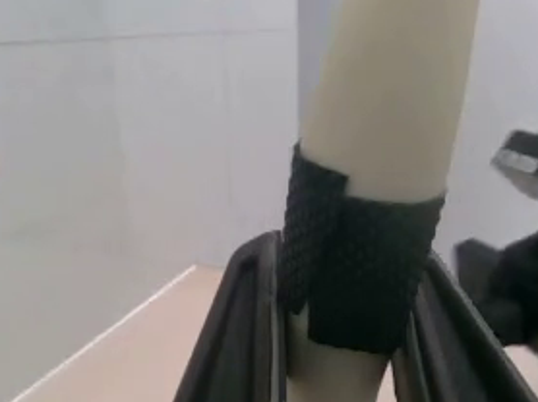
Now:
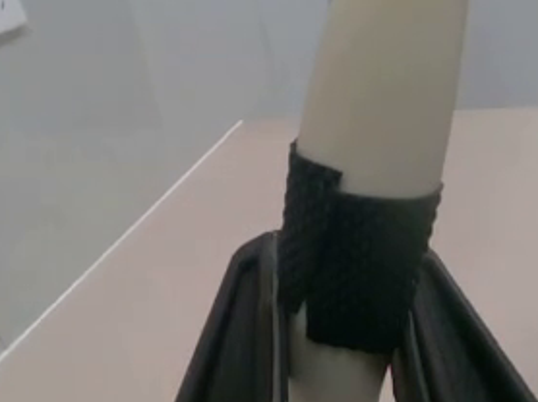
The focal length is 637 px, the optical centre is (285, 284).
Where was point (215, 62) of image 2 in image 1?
[177, 211]
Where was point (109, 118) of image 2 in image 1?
[58, 258]
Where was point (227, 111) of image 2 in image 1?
[182, 256]
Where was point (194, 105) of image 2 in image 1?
[149, 249]
